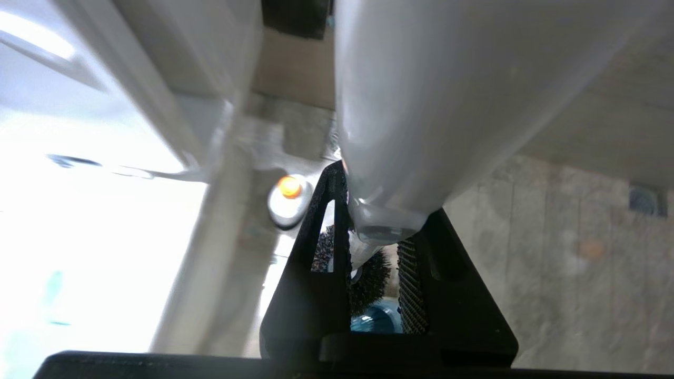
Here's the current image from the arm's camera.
distance from camera to pixel (527, 233)? A rough figure will do. Reply in plain English. -> Roughly 30 inches.
distance from pixel (263, 268) to pixel (76, 77)? A rough figure will do. Reply in plain English. -> Approximately 23 inches.
What depth would a depth sensor at the camera report for pixel (263, 268)? A rough figure will do. Reply in plain English. -> Approximately 28 inches.
What's the distance to pixel (545, 303) from the camera position? A rough figure will do. Reply in plain English. -> About 29 inches from the camera.
